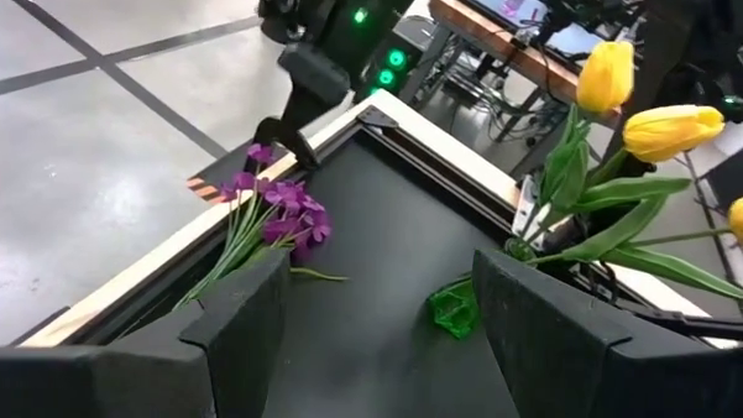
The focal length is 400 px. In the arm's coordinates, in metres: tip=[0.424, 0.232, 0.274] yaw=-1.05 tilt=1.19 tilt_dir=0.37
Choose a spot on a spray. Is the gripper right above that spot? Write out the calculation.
Spray: at (276, 214)
Where the gripper would land: below the image
Gap right in the image ≈ -0.011 m
Gap up in the image ≈ 0.226 m
Image right, in the arm's axes = (cos(yaw), sin(yaw)) = (cos(-1.05), sin(-1.05)) = (0.498, -0.867)
Image up, in the arm's axes = (-sin(yaw), cos(yaw)) = (0.867, 0.498)
Move = gap right * image right + gap up * image up = -0.011 * (0.498, -0.867) + 0.226 * (0.867, 0.498) = (0.190, 0.122) m
New position = tip + move = (0.424, 0.232) + (0.190, 0.122) = (0.614, 0.354) m
Length of the move = sqrt(0.190^2 + 0.122^2) = 0.226 m
Lined up (within 0.02 m)? 0.226 >= 0.02, so no
